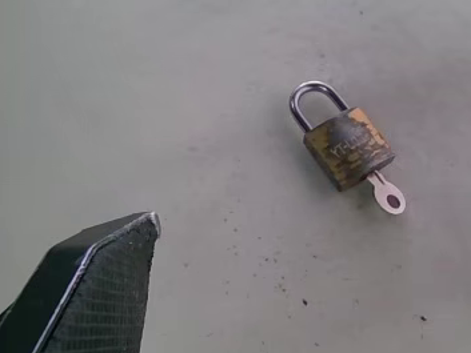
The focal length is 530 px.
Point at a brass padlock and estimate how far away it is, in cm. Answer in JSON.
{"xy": [348, 148], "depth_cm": 18.0}
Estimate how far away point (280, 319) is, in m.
0.16
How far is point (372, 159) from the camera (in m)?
0.18
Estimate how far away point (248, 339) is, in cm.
16.0
